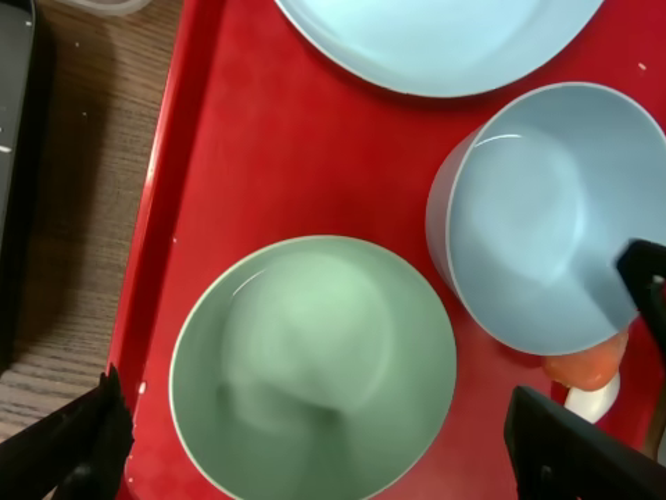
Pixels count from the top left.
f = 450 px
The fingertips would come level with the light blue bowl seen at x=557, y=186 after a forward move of 16 cm.
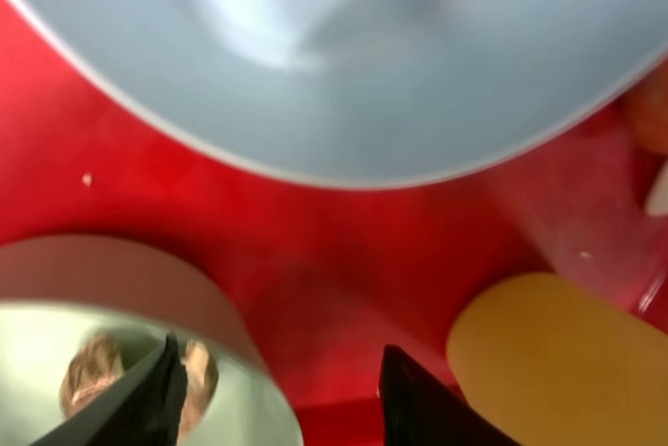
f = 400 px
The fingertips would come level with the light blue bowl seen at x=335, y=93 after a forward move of 3 cm.
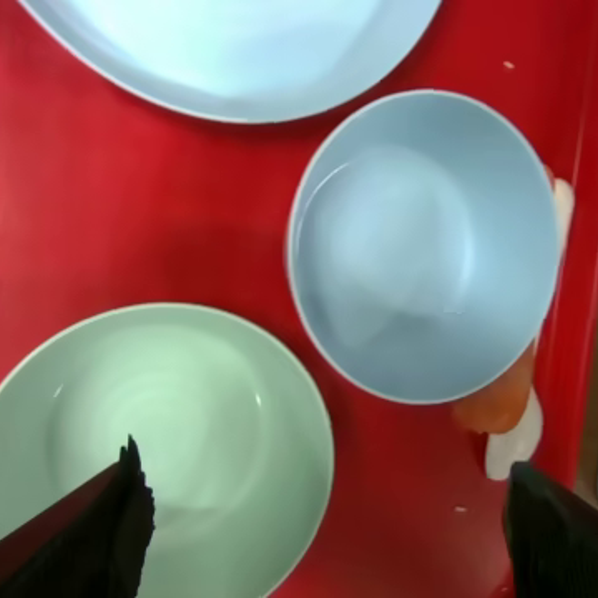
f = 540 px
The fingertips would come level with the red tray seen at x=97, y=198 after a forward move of 13 cm.
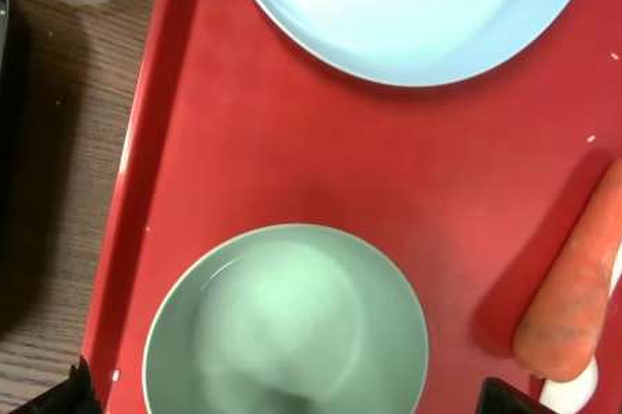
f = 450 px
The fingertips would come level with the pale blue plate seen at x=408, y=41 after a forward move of 17 cm.
